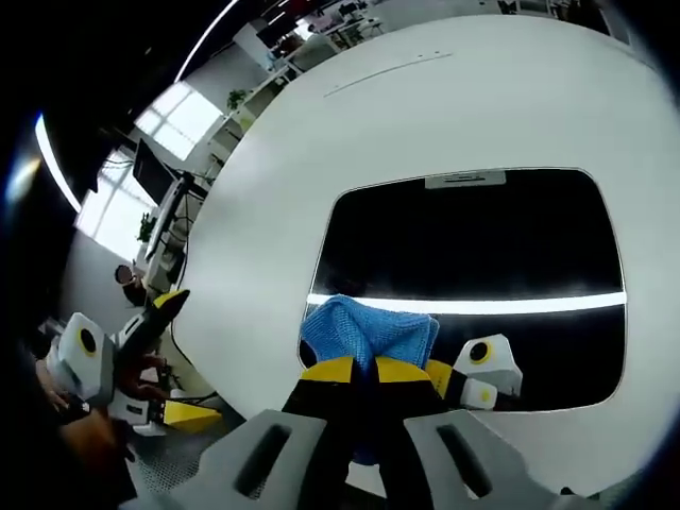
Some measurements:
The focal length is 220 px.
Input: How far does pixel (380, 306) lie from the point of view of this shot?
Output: 14.9 cm
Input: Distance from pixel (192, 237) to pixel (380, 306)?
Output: 58.9 cm
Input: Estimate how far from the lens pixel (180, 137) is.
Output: 316.8 cm
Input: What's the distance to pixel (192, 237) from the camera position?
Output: 50.5 cm
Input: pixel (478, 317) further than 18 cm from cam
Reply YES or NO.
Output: NO
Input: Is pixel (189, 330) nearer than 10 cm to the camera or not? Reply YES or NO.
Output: NO
